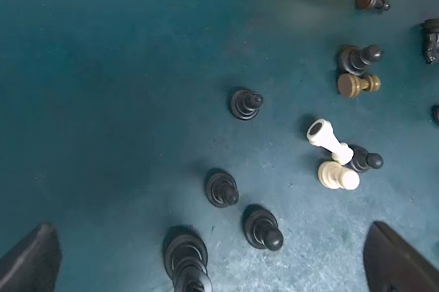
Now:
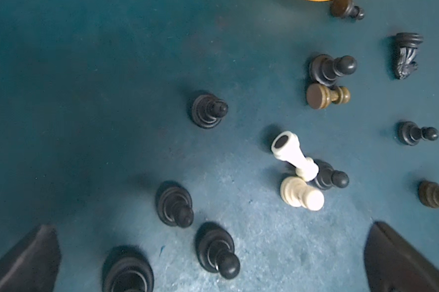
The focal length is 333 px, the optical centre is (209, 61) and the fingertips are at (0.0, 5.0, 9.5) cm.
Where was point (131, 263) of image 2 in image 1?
[187, 239]
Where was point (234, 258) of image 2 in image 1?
[278, 233]
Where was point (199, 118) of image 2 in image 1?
[238, 111]
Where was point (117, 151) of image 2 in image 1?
[168, 144]
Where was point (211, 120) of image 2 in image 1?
[249, 112]
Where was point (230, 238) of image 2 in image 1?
[274, 218]
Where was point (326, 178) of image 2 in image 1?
[361, 161]
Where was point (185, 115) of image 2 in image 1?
[226, 109]
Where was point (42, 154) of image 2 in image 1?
[107, 149]
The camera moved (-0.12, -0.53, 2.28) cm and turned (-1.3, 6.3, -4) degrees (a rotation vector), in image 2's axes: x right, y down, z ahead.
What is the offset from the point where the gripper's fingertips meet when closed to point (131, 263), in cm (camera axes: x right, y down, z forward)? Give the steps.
In image 1: (187, 239)
Lens distortion: small
Corrected for the turn = (187, 239) rotated by (1.3, -6.3, 4) degrees = (138, 229)
Disparity in y = 229 - 263 = -34 px
Pixels from centre = 229 - 61 = 168 px
Depth = (focal length · move down - pixels from centre · move ahead) / disparity = (333 · (-0.53) - 168 · 2.28) / (-34) = (-176.49 - 383.04) / (-34) = -559.53 / (-34) = 16.5 cm
Right of the camera ≈ -3.9 cm
Down from the camera ≈ 9.5 cm
Offset = (right, down, depth) - fingertips = (-3.9, 9.5, 16.5) - (0.0, 5.0, 9.5) = (-3.9, 4.5, 7.0) cm
Would closing now pinch that exact spot? no
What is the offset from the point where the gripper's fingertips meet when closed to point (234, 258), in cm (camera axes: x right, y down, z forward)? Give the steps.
In image 1: (278, 233)
Lens distortion: small
Corrected for the turn = (278, 233) rotated by (1.3, -6.3, 4) degrees = (228, 224)
Disparity in y = 224 - 258 = -34 px
Pixels from centre = 224 - 61 = 163 px
Depth = (focal length · move down - pixels from centre · move ahead) / disparity = (333 · (-0.53) - 163 · 2.28) / (-34) = (-176.49 - 371.64) / (-34) = -548.13 / (-34) = 16.1 cm
Right of the camera ≈ 1.2 cm
Down from the camera ≈ 8.9 cm
Offset = (right, down, depth) - fingertips = (1.2, 8.9, 16.1) - (0.0, 5.0, 9.5) = (1.2, 3.9, 6.6) cm
Would closing now pinch that exact spot? no
